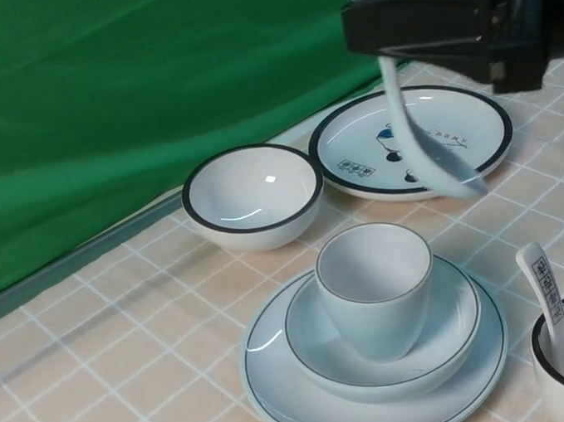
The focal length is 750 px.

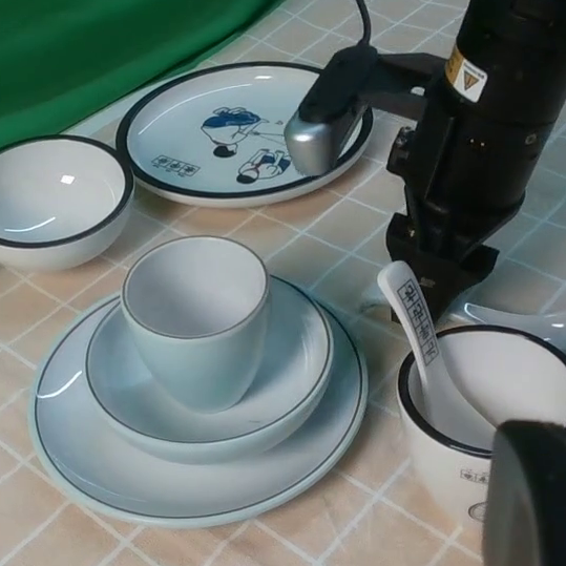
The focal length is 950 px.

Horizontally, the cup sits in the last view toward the left.
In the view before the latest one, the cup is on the right.
